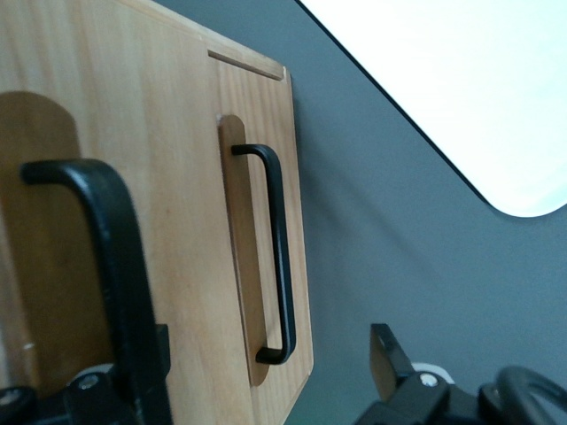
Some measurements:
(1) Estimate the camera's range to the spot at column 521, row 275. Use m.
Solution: 0.303 metres
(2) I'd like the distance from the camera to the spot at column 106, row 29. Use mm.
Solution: 151 millimetres
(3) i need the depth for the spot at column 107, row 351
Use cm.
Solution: 14.3 centimetres
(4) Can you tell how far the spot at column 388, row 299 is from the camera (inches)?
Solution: 14.1 inches
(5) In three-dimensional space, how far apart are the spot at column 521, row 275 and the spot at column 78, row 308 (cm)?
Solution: 33.8 centimetres
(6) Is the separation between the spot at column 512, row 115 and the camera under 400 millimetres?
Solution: yes
